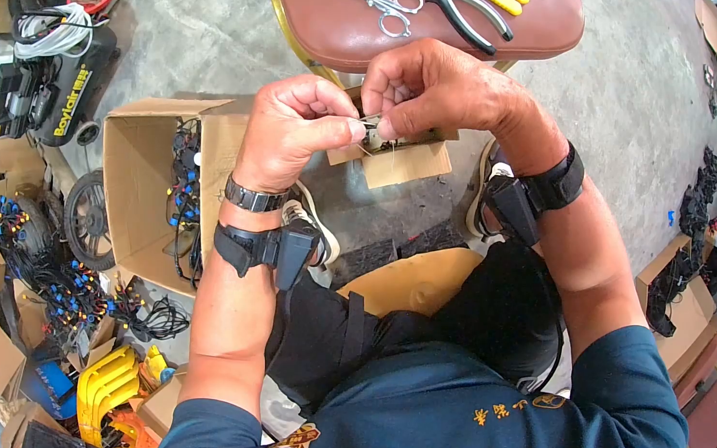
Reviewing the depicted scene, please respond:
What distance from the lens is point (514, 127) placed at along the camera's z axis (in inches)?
8.18

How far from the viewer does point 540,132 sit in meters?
0.197

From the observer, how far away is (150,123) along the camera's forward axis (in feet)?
2.053

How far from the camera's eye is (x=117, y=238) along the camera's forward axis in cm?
59.3

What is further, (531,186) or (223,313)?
(223,313)

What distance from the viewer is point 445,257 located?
520mm

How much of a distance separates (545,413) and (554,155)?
0.668ft

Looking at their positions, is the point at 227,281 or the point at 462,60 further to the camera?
the point at 227,281

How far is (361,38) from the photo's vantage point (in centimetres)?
26.4

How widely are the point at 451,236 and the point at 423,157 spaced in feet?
0.629

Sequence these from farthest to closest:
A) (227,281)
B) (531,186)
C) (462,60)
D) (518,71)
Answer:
1. (518,71)
2. (227,281)
3. (531,186)
4. (462,60)

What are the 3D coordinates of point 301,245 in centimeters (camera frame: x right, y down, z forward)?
(-5.1, 2.0, 26.8)

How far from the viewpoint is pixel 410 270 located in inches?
20.95

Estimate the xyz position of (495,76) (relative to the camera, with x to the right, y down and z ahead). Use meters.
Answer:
(0.107, -0.111, 0.189)

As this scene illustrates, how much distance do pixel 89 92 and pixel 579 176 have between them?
4.316 ft

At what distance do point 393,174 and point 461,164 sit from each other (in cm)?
21.9

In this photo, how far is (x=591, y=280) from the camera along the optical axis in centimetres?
21.5

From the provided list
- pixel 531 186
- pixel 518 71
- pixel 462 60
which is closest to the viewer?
pixel 462 60

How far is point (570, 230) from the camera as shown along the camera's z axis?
0.713 feet

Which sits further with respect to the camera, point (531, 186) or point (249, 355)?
point (249, 355)

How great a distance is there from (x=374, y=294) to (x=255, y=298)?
0.959 feet

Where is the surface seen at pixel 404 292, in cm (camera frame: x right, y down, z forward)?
(8.3, 12.3, 52.0)

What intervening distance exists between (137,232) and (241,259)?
66.9 centimetres
